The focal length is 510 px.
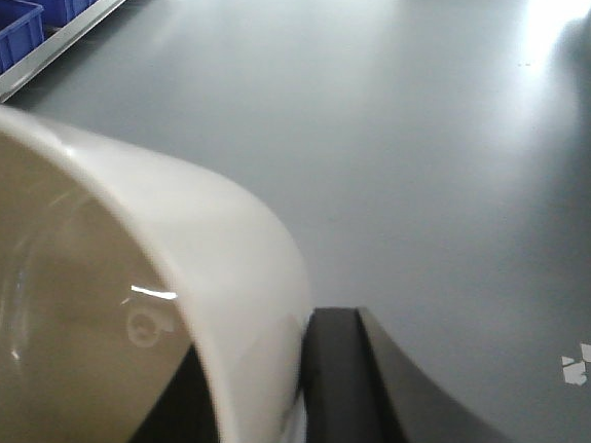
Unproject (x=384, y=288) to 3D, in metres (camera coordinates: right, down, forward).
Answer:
(0.245, 0.182, 1.387)

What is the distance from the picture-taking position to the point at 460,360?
1224 millimetres

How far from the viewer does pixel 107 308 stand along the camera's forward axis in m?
0.164

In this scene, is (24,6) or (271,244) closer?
(271,244)

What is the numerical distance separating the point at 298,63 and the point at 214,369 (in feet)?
7.911

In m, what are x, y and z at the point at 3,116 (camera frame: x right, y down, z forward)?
(-0.056, -0.020, 0.096)

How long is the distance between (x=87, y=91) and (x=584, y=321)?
210.3 centimetres

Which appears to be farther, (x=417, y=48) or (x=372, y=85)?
(x=417, y=48)

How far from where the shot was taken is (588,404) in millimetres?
1133

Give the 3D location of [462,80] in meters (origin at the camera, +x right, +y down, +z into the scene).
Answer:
(0.714, -0.606, 2.162)

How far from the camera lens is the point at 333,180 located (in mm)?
1728

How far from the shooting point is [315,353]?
4.16 inches

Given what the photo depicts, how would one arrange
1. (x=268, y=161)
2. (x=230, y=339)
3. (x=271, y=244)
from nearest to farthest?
(x=230, y=339) → (x=271, y=244) → (x=268, y=161)

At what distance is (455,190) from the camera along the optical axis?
5.439ft

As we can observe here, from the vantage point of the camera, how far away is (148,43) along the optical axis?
8.561 feet

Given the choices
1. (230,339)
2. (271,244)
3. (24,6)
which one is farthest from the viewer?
(24,6)

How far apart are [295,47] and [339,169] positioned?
998mm

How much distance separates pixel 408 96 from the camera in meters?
2.097

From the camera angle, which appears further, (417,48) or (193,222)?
(417,48)

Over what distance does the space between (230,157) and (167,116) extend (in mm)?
427

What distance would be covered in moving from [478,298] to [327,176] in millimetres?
651

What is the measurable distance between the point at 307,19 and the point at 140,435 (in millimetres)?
2884

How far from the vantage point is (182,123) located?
203.5cm
